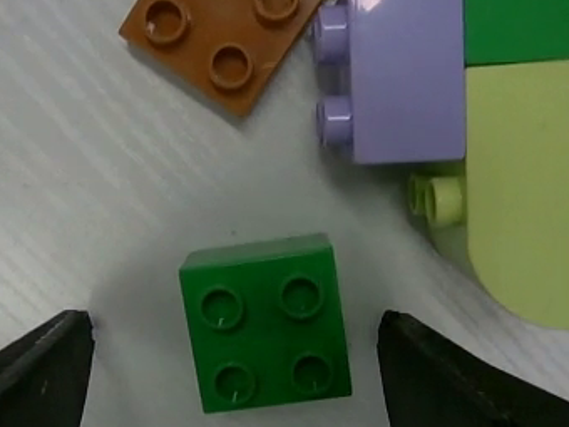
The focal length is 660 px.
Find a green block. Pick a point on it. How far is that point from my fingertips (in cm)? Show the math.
Where the fingertips would meet: at (232, 326), depth ≈ 14.9 cm
Green block: at (261, 302), depth ≈ 13.1 cm
Forward = object depth - fingertip depth = 13.1 - 14.9 = -1.8 cm
Right of the fingertips ≈ 0.6 cm
Down from the fingertips ≈ -0.7 cm
Total distance = √(forward² + right² + down²) = √((-1.8)² + 0.6² + (-0.7)²) = 2.0 cm
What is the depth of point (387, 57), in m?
0.111
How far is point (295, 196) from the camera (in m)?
0.146
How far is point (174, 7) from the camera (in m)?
0.133
